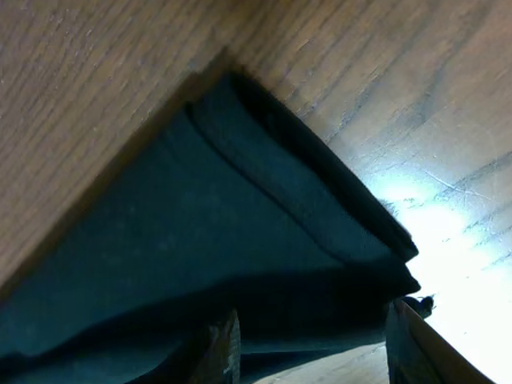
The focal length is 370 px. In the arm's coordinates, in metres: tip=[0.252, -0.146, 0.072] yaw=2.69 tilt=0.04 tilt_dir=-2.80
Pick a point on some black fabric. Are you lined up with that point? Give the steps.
Black fabric: at (236, 224)
Going straight down, the gripper lands at: (306, 203)
Offset right in the picture ≈ -0.033 m
Offset up in the picture ≈ -0.012 m
Picture right, in the arm's axes = (cos(yaw), sin(yaw)) = (cos(2.69), sin(2.69)) = (-0.900, 0.436)
Picture up, in the arm's axes = (-sin(yaw), cos(yaw)) = (-0.436, -0.900)
Move = offset right · picture right + offset up · picture up = -0.033 · (-0.900, 0.436) + (-0.012) · (-0.436, -0.900) = (0.035, -0.004) m
Target = tip + move = (0.252, -0.146) + (0.035, -0.004) = (0.287, -0.150) m
Distance to move = √(0.035² + (-0.004)²) = 0.035 m
Lined up (within 0.02 m)? 0.035 ≥ 0.02, so no
